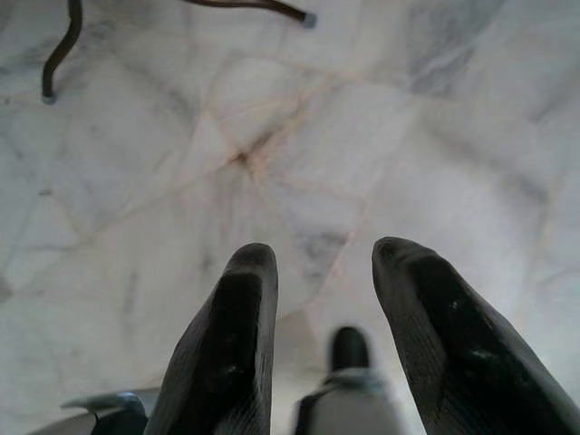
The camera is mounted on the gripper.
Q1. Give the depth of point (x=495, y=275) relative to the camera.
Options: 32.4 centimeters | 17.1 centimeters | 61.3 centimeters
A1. 61.3 centimeters

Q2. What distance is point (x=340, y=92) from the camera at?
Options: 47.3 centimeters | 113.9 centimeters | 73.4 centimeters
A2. 73.4 centimeters

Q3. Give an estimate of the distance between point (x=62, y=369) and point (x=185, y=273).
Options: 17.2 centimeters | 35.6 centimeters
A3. 35.6 centimeters

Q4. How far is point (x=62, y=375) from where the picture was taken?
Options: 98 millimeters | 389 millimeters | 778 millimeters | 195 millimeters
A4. 778 millimeters

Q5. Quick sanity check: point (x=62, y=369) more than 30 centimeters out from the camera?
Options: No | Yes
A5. Yes

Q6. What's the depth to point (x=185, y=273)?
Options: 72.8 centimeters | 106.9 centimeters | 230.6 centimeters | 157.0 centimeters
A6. 72.8 centimeters

